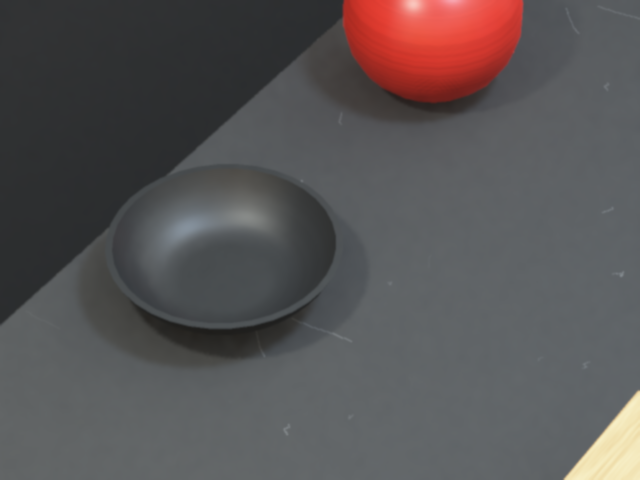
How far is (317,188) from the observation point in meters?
0.984

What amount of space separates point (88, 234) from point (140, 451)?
383mm

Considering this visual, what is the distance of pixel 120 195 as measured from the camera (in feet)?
4.103

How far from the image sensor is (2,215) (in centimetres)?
115.5

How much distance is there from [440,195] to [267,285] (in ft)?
0.324

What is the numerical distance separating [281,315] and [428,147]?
5.93 inches

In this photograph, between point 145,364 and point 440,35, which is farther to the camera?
point 440,35

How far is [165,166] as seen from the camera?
1.281m

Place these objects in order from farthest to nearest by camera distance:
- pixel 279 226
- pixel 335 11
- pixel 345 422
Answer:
1. pixel 335 11
2. pixel 279 226
3. pixel 345 422

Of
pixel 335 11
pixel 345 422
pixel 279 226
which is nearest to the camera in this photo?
pixel 345 422

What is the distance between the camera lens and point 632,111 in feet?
3.352

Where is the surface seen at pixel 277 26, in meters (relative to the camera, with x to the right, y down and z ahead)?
(-0.026, -0.131, 1.328)

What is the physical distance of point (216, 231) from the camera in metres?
0.956

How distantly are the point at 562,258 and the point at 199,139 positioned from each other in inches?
15.82

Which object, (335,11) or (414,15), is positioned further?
(335,11)

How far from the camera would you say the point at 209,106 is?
4.255 ft

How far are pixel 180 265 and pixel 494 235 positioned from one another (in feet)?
0.461

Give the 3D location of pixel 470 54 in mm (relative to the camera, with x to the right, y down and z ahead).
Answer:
(68, -84, 981)

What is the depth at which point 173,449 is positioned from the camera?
871 millimetres

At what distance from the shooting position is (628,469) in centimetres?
80.5

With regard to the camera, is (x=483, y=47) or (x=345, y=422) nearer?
(x=345, y=422)

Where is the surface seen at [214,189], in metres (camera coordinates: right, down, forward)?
(-0.047, -0.022, 0.959)

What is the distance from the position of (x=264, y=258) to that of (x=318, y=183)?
5.8 cm
